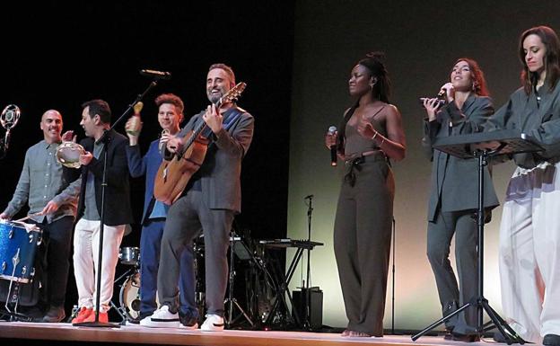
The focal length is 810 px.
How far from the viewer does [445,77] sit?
787 cm

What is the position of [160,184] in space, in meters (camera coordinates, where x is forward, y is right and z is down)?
(5.03, -0.75, 0.07)

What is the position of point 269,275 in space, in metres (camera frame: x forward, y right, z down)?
(7.80, -0.10, 0.99)

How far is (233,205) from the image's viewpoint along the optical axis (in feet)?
15.8

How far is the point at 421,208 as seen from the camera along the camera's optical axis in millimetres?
7988

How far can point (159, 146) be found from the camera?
5.50 m

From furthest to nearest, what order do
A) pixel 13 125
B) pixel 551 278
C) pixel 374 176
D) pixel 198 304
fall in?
pixel 198 304, pixel 13 125, pixel 374 176, pixel 551 278

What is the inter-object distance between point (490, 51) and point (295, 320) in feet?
10.4

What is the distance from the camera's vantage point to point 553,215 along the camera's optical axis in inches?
146

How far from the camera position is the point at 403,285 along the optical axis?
8.02 m

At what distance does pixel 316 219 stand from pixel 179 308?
11.4 feet

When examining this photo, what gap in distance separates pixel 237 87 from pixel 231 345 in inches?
82.4

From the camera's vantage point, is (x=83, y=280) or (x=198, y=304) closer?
(x=83, y=280)

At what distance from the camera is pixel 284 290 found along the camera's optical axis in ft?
25.7

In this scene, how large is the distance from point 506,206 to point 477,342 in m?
0.70

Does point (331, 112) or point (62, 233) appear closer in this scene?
point (62, 233)

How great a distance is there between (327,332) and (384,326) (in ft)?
2.71

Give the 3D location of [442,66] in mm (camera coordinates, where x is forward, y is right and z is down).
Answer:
(7906, 1599, -1048)

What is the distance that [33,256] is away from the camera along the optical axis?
6.19 meters

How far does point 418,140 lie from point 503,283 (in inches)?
163

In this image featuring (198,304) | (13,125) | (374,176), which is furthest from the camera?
(198,304)

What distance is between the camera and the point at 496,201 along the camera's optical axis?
4305mm

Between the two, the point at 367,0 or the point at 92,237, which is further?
the point at 367,0
